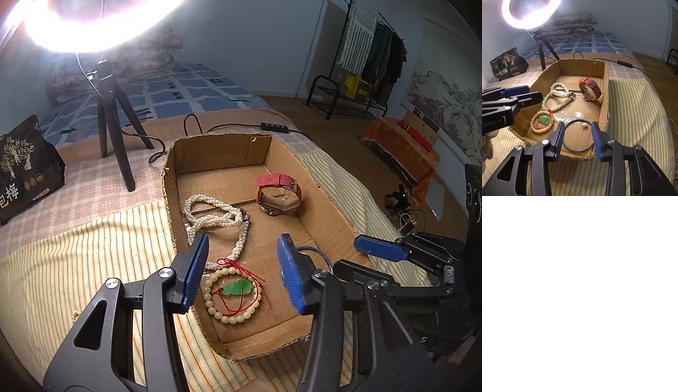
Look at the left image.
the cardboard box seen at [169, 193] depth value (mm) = 188
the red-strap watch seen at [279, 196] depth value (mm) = 277
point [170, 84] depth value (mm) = 689
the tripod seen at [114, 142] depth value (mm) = 221
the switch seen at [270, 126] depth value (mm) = 431
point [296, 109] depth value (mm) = 1559
